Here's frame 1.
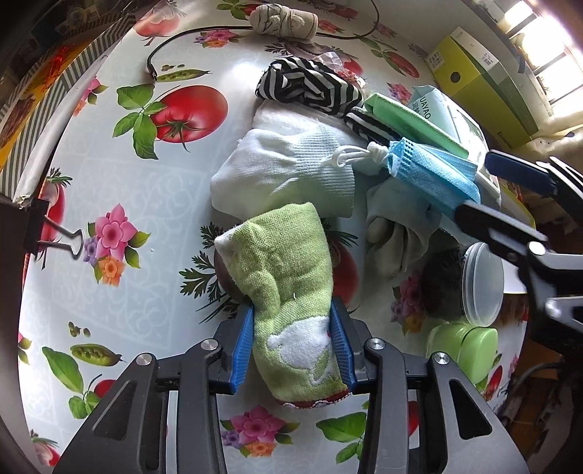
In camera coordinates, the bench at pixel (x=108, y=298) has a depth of 11.6 centimeters.
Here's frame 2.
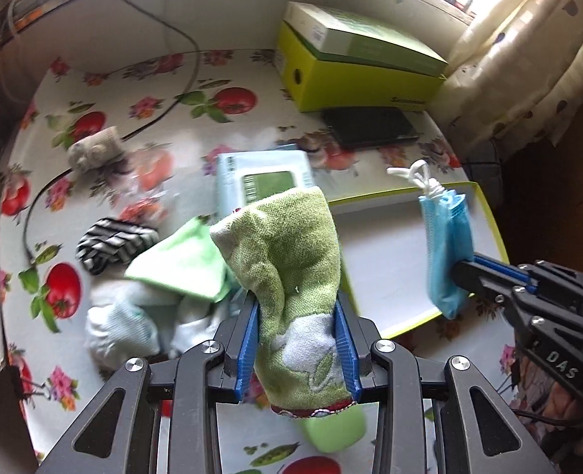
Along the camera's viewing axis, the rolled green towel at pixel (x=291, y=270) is 11.2 centimeters out.
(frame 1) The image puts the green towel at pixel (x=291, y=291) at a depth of 11.0 centimeters.
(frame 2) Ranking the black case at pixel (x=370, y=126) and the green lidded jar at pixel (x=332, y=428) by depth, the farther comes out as the black case.
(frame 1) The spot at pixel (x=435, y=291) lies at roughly 15.9 centimeters from the camera.
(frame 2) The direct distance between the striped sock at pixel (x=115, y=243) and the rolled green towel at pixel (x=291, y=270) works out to 18.3 centimeters.
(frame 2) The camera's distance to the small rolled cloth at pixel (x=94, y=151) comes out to 23.3 centimeters.
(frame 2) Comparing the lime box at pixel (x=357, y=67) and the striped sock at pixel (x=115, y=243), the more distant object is the lime box.
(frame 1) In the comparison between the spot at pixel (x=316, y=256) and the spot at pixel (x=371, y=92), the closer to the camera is the spot at pixel (x=316, y=256).
